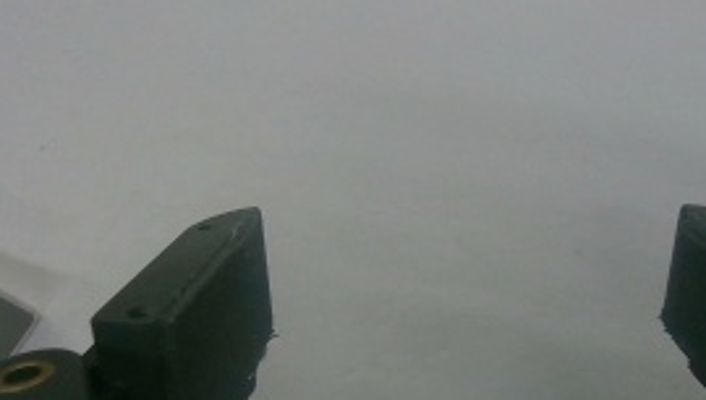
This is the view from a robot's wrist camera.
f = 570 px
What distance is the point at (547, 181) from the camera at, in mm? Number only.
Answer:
145
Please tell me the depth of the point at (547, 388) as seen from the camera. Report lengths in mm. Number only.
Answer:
117
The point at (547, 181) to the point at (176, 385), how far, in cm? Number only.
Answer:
10.8
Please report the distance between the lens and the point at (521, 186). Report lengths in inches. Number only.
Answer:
5.7
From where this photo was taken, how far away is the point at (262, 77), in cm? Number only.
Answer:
18.1
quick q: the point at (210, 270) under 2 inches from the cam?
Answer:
no
